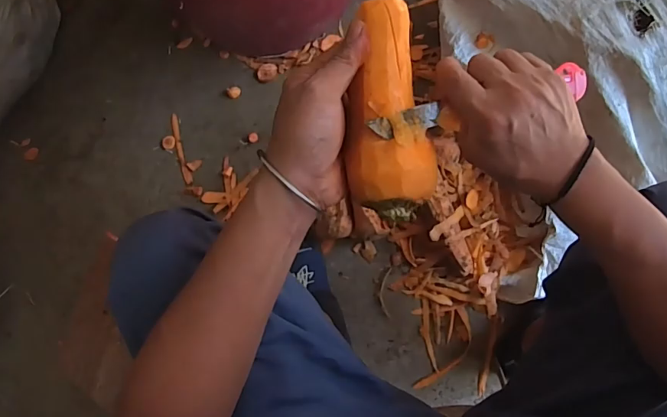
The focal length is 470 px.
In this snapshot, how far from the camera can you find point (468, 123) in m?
0.315

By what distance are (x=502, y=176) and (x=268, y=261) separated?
7.06 inches

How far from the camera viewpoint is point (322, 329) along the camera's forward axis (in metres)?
0.452

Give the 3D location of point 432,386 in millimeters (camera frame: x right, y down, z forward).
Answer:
(175, 329, 807)

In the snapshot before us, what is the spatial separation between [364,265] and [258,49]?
17.89 inches

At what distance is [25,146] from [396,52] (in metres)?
0.999

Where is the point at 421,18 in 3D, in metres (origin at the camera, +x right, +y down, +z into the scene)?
(0.166, -0.366, 0.846)

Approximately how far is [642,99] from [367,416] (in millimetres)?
577

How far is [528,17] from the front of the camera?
0.638 metres

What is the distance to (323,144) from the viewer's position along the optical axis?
31.1 cm

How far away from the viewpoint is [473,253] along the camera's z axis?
77.6cm

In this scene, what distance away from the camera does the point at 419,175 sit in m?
0.326

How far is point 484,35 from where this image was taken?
2.343 feet

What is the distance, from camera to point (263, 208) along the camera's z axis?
0.319 m

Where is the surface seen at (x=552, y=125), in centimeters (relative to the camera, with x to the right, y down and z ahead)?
(15.3, -5.7, 30.1)

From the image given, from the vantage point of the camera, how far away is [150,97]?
91.4 centimetres
